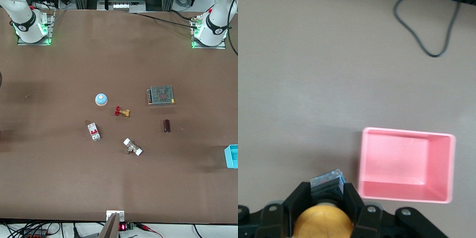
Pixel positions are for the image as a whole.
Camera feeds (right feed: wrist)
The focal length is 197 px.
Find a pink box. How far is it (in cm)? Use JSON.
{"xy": [406, 164], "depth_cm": 37.2}
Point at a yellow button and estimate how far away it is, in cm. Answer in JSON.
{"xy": [323, 223], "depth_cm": 11.6}
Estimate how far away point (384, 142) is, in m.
0.371
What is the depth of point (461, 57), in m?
0.388
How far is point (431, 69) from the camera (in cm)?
38.4
